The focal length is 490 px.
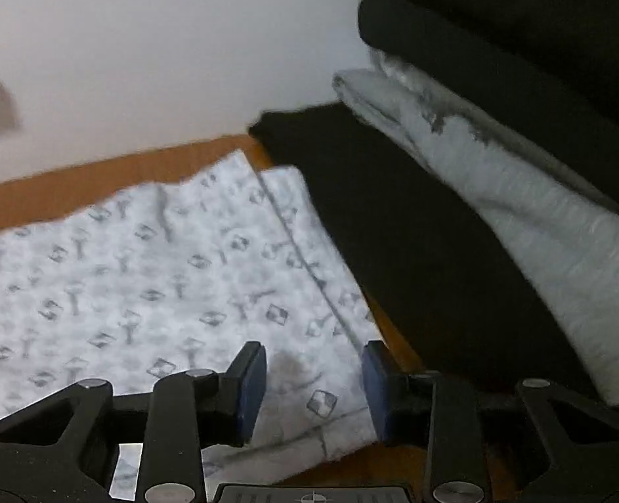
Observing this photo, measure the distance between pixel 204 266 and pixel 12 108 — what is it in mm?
218

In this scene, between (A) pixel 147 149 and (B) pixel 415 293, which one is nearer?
(B) pixel 415 293

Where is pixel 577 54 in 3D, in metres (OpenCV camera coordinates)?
(0.112, -0.082, 0.171)

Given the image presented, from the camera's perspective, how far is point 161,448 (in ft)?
0.227

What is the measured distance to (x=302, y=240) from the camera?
9.64 inches

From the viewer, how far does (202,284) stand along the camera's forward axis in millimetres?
228

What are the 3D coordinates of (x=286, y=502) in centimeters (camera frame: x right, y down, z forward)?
(-0.3, 3.3, 5.8)

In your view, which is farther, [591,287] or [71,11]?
[71,11]

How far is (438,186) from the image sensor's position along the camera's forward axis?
0.267 metres

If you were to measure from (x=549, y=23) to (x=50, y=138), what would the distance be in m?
0.341

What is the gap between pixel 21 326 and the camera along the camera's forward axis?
0.207 m

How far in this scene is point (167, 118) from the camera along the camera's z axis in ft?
1.171

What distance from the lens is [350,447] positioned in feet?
0.509

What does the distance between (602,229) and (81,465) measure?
0.656 ft

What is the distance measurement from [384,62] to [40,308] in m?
0.289

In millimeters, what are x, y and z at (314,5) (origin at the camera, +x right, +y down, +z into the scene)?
(3, -189, 343)

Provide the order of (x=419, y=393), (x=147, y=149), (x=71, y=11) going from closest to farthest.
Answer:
(x=419, y=393), (x=71, y=11), (x=147, y=149)

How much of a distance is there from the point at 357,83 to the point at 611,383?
26.7 cm

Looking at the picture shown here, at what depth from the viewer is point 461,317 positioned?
19.2 cm

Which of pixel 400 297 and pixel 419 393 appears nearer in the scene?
pixel 419 393

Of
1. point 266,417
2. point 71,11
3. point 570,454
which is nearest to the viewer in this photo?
point 570,454

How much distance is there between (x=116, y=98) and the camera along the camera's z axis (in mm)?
334

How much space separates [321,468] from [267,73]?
300 millimetres
